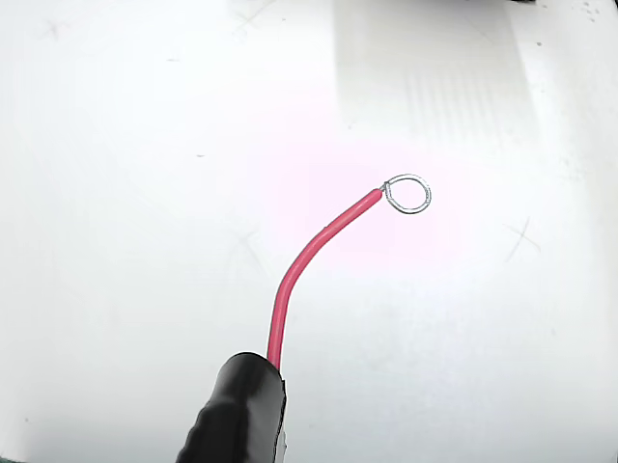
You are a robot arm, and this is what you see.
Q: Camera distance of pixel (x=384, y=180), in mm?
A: 267 mm from the camera.
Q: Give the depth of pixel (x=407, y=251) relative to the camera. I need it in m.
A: Its depth is about 0.253 m.
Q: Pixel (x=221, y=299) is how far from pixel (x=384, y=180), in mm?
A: Roughly 80 mm.
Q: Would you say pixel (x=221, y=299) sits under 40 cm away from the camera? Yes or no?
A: Yes
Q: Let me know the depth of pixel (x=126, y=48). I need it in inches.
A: That's 11.7 in.
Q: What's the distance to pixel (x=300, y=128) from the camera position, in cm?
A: Close to 27.7 cm.
